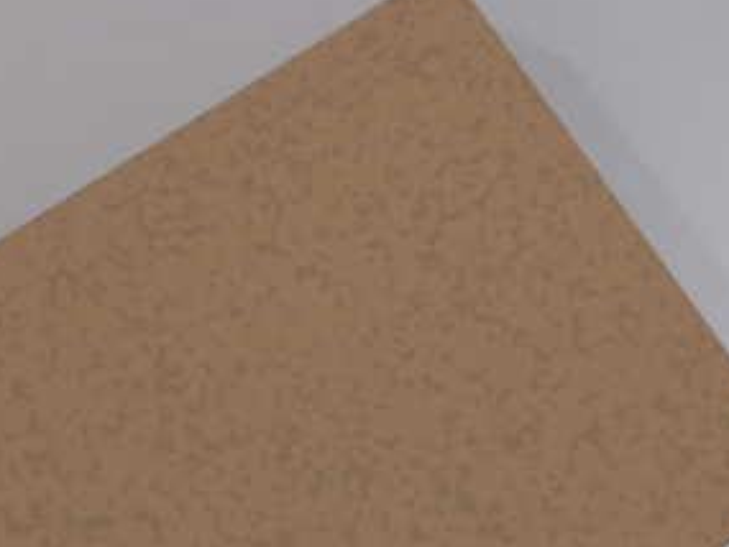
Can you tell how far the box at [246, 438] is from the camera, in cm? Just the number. 32.3
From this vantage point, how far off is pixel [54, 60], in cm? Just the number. 36.8
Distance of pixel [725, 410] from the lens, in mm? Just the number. 320
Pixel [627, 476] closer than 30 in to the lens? Yep.
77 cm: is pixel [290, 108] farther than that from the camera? Nope.
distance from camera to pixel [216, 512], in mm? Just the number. 320
